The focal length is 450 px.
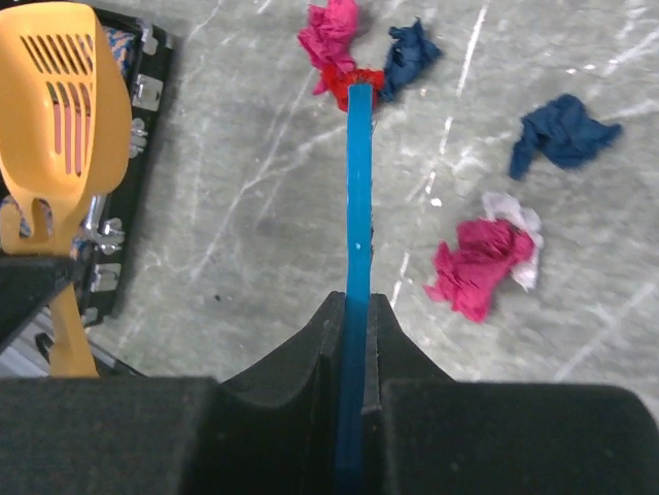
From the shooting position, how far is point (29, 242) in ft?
0.906

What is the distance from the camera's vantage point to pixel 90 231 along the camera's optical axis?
41.5 cm

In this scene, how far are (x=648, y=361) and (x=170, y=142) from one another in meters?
0.432

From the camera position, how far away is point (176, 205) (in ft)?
1.461

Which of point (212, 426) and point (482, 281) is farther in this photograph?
point (482, 281)

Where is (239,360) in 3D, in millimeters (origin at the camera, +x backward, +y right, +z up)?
(-415, -80, -102)

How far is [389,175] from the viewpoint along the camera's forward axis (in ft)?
1.102

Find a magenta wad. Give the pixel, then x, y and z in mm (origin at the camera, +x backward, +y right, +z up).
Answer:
[482,263], at (-274, 97, -10)

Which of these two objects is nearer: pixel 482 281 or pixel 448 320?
pixel 482 281

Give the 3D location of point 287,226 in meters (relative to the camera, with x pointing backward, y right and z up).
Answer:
(-0.383, -0.034, 0.018)

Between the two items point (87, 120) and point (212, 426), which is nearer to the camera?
point (212, 426)

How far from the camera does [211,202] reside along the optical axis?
1.389ft

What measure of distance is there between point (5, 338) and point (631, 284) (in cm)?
36.3

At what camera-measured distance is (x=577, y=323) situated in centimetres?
27.4

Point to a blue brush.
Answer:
(357, 186)

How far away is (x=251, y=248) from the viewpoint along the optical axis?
1.322ft

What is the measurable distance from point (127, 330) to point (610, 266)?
45.2 centimetres

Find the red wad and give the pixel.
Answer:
(348, 80)

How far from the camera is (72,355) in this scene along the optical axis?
0.980 ft

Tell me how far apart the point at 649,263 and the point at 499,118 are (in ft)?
0.435
